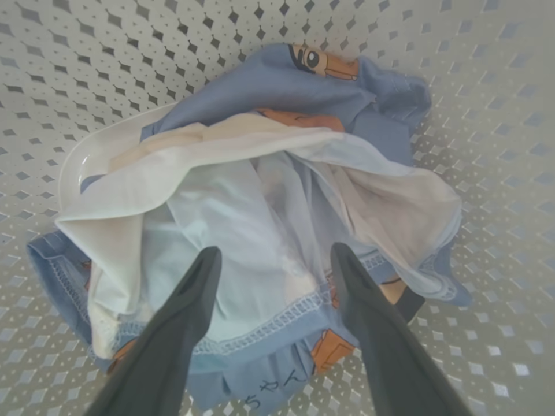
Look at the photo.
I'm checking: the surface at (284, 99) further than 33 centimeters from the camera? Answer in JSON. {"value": false}
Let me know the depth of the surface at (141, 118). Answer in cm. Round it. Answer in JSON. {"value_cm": 18}
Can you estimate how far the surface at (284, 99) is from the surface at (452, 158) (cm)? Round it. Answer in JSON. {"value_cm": 9}
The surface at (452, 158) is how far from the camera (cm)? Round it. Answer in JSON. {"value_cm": 14}
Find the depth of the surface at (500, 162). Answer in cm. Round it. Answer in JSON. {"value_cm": 12}
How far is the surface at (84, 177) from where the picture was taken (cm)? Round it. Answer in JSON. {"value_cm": 19}
